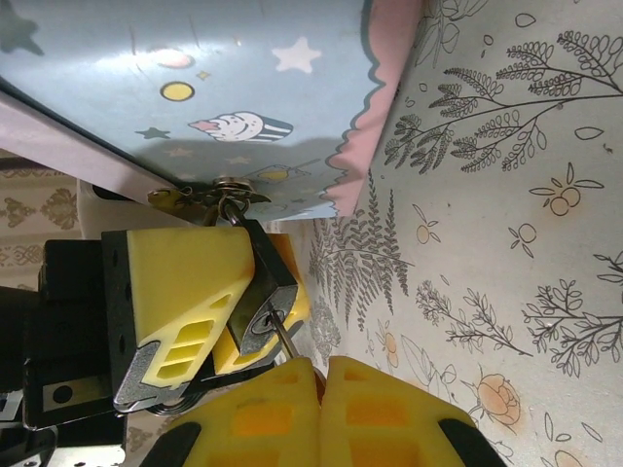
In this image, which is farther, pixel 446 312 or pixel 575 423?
pixel 446 312

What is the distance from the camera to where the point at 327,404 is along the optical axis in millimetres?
69

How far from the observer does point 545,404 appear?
4.21 inches

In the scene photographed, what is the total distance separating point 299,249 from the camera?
34.6 cm

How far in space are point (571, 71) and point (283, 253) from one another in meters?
0.09

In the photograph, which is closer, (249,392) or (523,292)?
(249,392)

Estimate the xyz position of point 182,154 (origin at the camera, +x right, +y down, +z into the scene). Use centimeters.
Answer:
(-3.3, -2.0, 9.5)

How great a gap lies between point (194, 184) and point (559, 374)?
0.12 meters

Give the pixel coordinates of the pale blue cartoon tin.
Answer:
[195, 88]

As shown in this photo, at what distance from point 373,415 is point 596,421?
63 millimetres

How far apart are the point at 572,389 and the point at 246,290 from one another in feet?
0.30

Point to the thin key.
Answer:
(285, 341)

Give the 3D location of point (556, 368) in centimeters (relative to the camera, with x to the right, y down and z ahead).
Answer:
(6.6, 3.7, 10.3)

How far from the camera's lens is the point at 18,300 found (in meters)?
0.20

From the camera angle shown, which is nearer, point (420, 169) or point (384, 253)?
point (420, 169)

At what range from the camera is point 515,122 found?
0.11 metres

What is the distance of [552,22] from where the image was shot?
0.09 meters

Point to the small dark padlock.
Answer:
(268, 282)

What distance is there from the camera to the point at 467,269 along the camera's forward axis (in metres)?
0.13

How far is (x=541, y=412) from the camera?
0.357 feet
